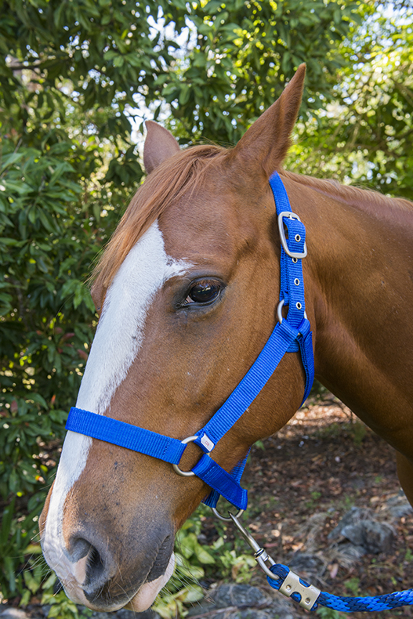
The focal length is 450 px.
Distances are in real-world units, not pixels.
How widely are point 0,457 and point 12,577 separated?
2.44 feet

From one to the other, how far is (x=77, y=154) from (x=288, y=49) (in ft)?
5.47

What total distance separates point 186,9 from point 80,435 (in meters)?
2.85

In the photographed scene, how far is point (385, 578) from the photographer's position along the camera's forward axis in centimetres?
305

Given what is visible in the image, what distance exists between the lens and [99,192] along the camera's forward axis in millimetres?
3369

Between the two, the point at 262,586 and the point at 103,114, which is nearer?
the point at 262,586

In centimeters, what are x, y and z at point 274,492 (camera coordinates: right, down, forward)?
(69, 184, 448)

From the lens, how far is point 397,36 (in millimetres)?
4792

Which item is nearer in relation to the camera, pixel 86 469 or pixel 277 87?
pixel 86 469

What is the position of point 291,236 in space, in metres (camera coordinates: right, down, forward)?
(0.25, -0.22, 1.34)

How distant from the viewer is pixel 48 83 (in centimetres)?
341

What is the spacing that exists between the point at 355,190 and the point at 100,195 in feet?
7.10

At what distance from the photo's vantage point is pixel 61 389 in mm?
2964

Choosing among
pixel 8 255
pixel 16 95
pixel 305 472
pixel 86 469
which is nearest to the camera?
pixel 86 469

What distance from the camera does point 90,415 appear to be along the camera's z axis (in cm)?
111

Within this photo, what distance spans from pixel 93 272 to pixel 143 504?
30.6 inches

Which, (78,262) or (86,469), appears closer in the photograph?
(86,469)

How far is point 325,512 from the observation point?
391 cm

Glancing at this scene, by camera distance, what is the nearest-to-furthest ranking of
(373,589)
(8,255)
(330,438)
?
(8,255) → (373,589) → (330,438)

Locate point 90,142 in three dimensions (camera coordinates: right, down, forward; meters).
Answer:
(-0.94, -1.34, 3.67)

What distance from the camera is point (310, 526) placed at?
3693mm

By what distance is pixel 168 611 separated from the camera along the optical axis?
2.68 meters

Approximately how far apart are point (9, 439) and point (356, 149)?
15.9 ft
